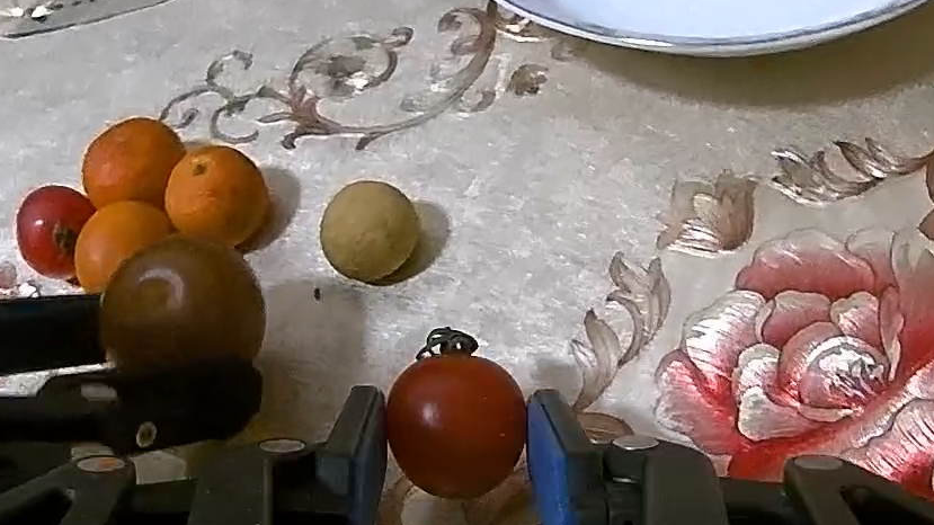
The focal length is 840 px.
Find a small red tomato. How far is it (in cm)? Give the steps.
Location: (457, 424)
Opposite edges: (402, 370), (507, 475)
Size in pixels = sqrt((507 - 402)**2 + (475 - 370)**2) = 148 px
Physical size ~ 2.6 cm
Distance = focal length * physical size / size in pixels = 840 * 2.6 / 148 = 14.8 cm
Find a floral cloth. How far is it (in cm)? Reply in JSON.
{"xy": [855, 371], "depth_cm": 16.6}
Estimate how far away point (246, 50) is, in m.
0.294
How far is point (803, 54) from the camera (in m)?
0.220
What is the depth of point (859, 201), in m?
0.189
